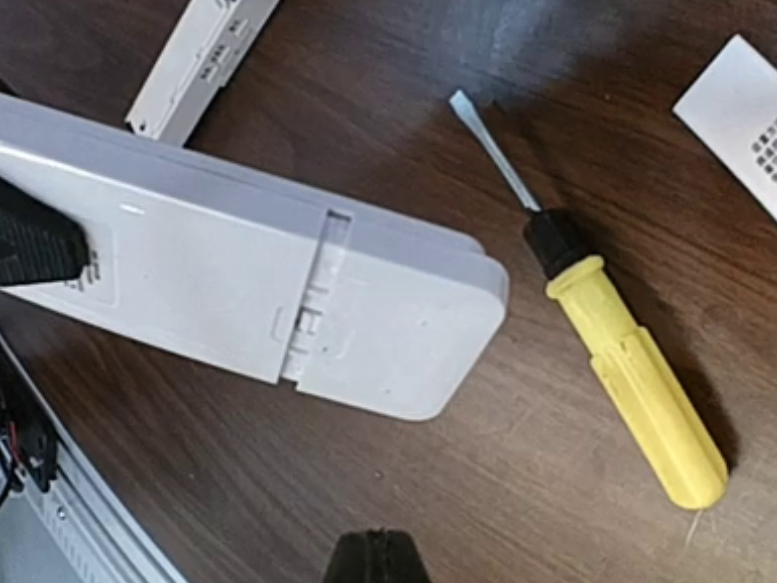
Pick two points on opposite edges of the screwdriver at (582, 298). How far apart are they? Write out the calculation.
Physical size ≈ 1.5 cm
Endpoints: (565, 309), (610, 282)
Size in pixels = √((610 - 565)² + (309 - 282)²) = 52 px
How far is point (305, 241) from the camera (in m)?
0.13
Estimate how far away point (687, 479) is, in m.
0.17
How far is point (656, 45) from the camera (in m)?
0.18
